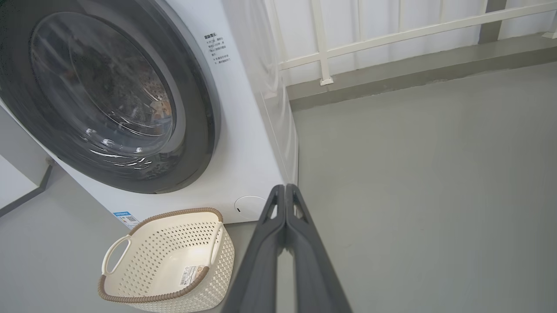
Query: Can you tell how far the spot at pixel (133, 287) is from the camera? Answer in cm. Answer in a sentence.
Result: The spot at pixel (133, 287) sits 51.5 centimeters from the camera.
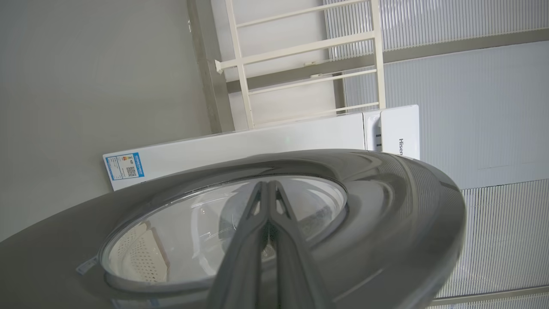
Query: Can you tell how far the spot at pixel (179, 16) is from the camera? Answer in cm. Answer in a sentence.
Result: The spot at pixel (179, 16) sits 95.3 centimeters from the camera.
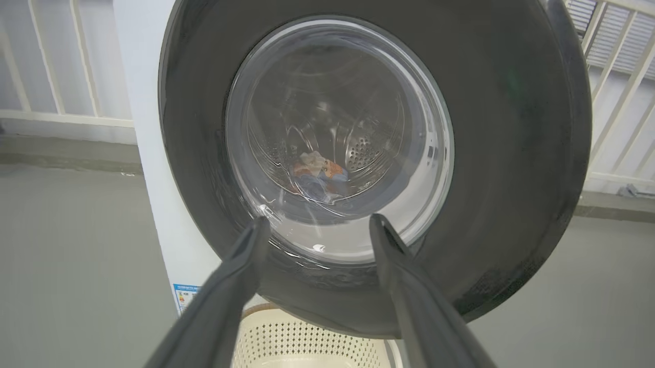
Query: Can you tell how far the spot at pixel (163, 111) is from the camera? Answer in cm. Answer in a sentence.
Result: The spot at pixel (163, 111) sits 31.7 centimeters from the camera.
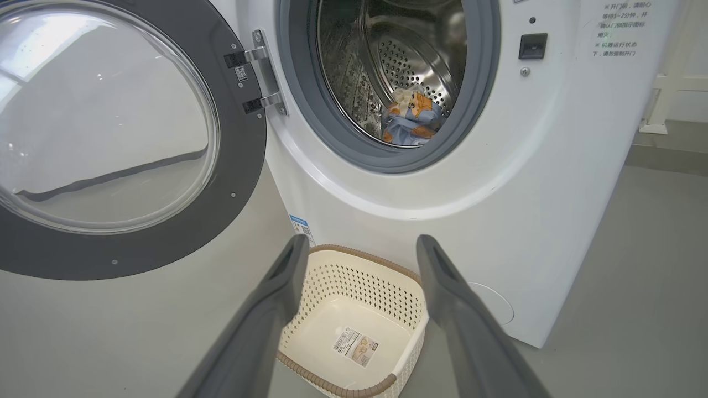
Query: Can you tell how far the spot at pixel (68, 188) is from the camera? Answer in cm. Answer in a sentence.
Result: The spot at pixel (68, 188) sits 32.8 centimeters from the camera.
